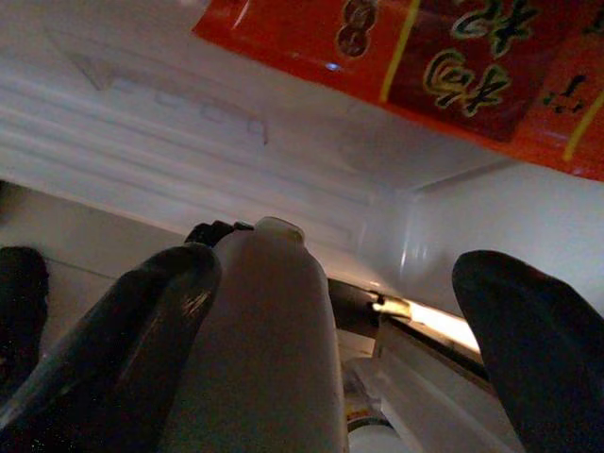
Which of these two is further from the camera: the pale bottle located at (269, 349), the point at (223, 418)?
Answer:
The pale bottle located at (269, 349).
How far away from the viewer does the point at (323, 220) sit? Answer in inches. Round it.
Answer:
Approximately 15 inches.
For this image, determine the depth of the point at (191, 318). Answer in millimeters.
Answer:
Approximately 85 millimeters.
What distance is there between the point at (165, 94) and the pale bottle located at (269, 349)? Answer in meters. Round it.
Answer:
Approximately 0.32 meters.
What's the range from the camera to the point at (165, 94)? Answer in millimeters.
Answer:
Approximately 355 millimeters.
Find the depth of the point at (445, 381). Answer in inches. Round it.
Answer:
Approximately 12 inches.
